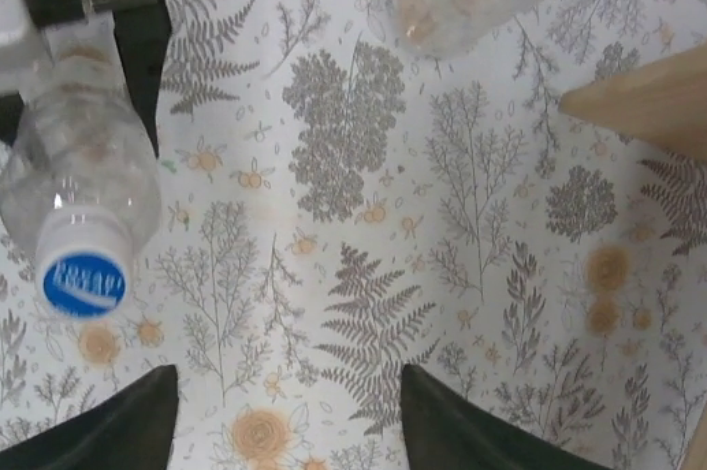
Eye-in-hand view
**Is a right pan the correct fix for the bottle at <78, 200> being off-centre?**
No

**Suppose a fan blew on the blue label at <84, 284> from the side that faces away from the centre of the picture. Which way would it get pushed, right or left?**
Right

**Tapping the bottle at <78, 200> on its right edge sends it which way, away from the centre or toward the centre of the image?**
Away from the centre

